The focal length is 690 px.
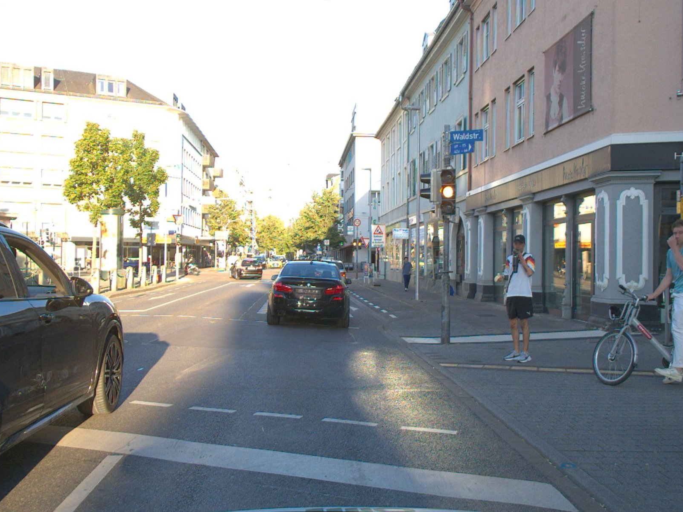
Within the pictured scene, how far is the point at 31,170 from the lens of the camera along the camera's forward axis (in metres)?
66.1

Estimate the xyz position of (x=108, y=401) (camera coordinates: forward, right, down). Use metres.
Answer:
(6.34, -2.16, 1.28)

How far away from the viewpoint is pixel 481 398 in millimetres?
7558

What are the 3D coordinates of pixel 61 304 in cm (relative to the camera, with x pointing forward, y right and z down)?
(525, -216, 35)

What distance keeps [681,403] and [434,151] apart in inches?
1074

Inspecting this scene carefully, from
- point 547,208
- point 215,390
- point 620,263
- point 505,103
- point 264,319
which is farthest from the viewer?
point 505,103

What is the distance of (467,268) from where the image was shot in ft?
88.3

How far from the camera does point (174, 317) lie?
16.7 metres

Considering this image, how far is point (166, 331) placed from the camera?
1360cm

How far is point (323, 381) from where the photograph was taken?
328 inches

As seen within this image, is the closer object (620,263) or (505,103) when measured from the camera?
(620,263)

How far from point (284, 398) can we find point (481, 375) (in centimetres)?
303

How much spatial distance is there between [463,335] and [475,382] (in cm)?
573

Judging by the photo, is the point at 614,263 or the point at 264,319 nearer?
the point at 614,263

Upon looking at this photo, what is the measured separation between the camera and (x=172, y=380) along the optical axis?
821 centimetres

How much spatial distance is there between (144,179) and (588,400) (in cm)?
3456

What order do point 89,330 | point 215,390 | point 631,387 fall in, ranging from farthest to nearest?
point 631,387 → point 215,390 → point 89,330

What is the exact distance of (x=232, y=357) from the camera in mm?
10237

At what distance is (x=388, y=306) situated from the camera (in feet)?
76.3

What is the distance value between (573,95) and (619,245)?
4.14 meters

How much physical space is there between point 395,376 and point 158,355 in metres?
3.75

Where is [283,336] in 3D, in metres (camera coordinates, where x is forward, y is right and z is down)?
(13.06, -1.10, 1.45)

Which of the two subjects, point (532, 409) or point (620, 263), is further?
point (620, 263)
